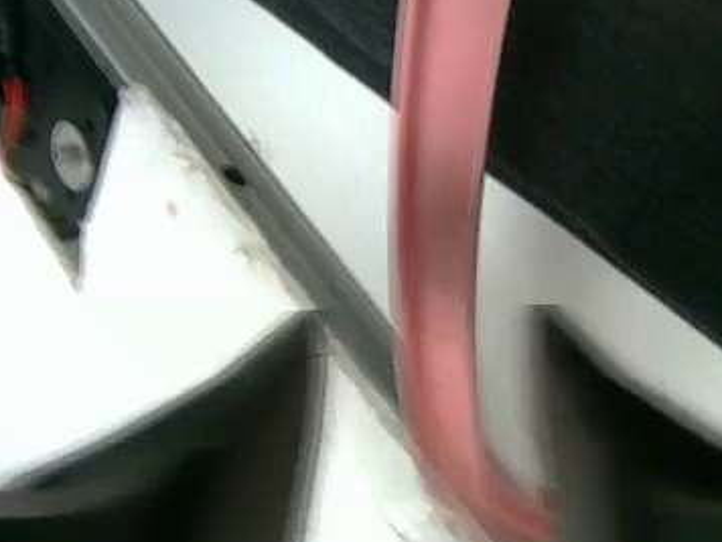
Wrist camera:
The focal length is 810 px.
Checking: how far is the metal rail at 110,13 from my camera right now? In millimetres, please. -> around 322mm
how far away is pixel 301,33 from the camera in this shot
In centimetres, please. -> around 20.4cm
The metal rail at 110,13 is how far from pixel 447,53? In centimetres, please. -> around 25.6cm
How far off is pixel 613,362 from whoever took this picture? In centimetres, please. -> around 19.0cm
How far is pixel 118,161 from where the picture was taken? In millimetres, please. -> around 342mm
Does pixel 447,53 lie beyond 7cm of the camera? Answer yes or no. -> yes
